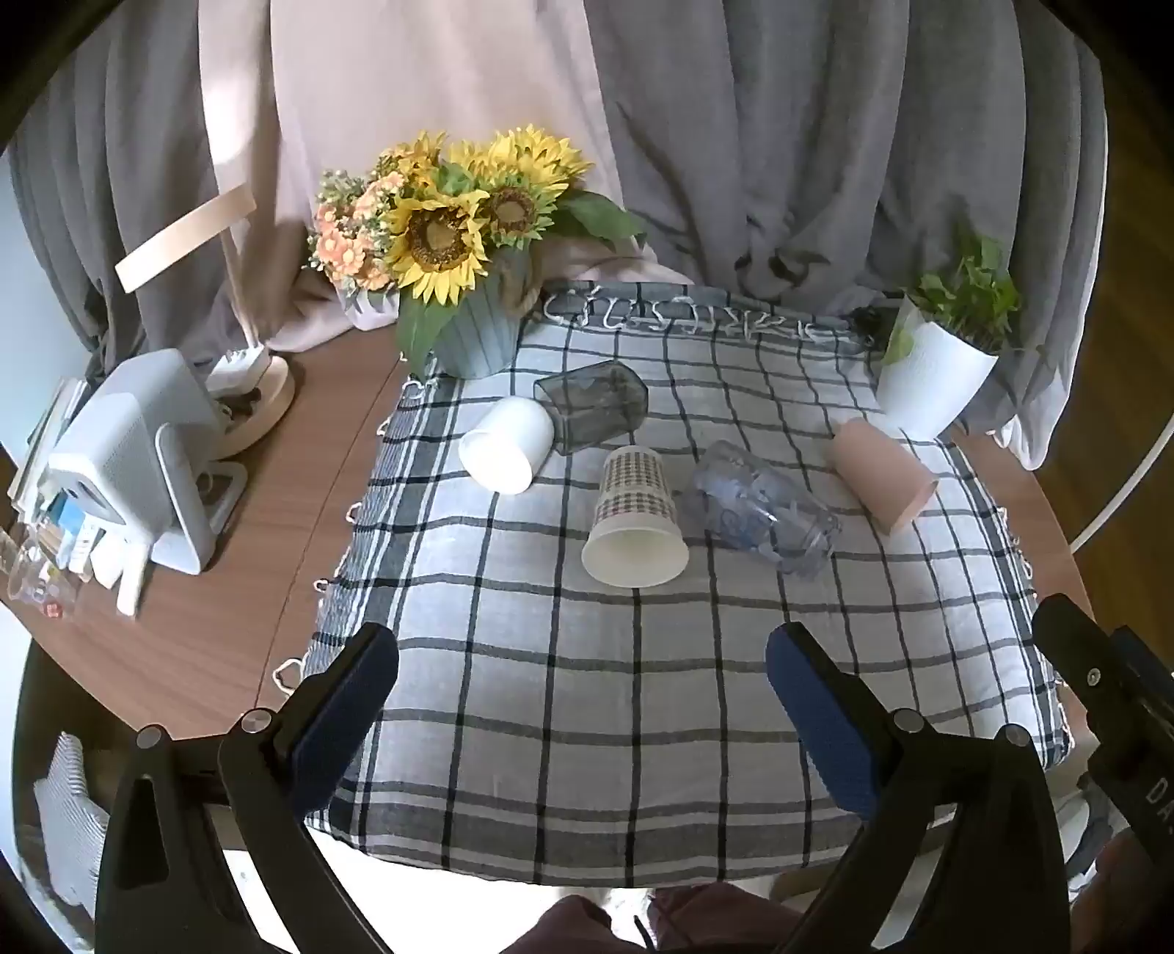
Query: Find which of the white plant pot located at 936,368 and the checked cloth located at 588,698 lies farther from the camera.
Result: white plant pot
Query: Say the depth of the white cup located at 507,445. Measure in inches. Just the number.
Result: 14.0
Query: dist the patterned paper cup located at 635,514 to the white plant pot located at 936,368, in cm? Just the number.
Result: 40.7
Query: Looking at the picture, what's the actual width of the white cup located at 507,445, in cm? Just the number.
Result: 8.8
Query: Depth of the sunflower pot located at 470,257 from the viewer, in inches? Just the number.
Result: 12.0
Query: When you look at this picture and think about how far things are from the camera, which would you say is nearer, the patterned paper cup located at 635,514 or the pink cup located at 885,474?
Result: patterned paper cup
